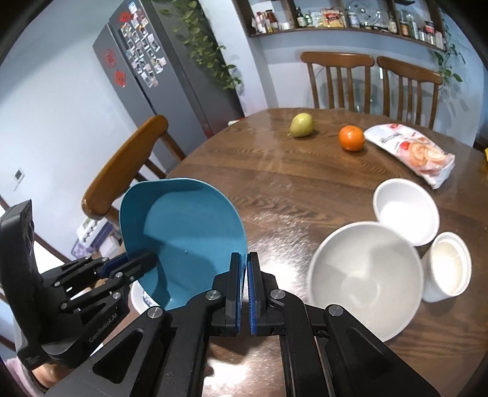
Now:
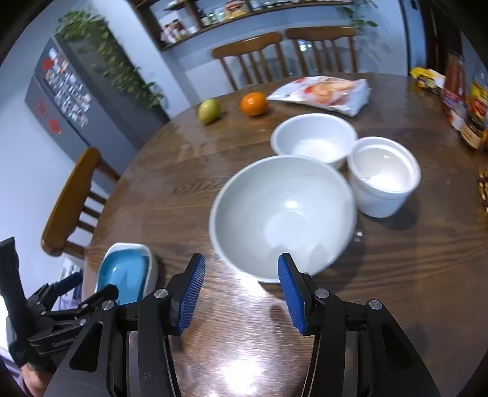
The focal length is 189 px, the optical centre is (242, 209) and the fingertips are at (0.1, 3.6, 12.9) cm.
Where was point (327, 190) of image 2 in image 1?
[406, 271]
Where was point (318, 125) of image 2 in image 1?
[410, 196]
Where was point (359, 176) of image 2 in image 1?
[431, 266]
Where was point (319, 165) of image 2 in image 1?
[410, 248]
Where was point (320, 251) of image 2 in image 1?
[382, 318]
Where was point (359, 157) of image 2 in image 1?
[436, 248]
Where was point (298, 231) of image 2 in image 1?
[369, 295]
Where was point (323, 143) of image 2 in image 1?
[408, 213]
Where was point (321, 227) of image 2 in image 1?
[389, 298]
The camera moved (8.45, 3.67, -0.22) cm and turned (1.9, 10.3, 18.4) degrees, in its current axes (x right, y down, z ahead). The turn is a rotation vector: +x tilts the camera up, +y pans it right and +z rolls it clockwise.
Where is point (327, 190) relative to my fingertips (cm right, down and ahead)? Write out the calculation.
Same point in image 1: (406, 271)
Lens distortion: too large to triangulate
Depth ≈ 17.6 cm
Right of the camera ≈ 8.6 cm
Down from the camera ≈ -1.9 cm
From the fingertips = (right, down, depth) − fingertips = (8.6, -1.9, 17.6) − (0.1, 3.6, 12.9) = (8.5, -5.5, 4.7) cm
Between the fingers? no
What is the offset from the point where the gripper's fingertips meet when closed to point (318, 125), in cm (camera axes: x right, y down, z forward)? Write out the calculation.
Same point in image 1: (410, 196)
Lens distortion: too large to triangulate
Depth ≈ 24.8 cm
Right of the camera ≈ 11.5 cm
Down from the camera ≈ -12.5 cm
From the fingertips = (right, down, depth) − fingertips = (11.5, -12.5, 24.8) − (0.1, 3.6, 12.9) = (11.4, -16.1, 11.9) cm
Between the fingers? no
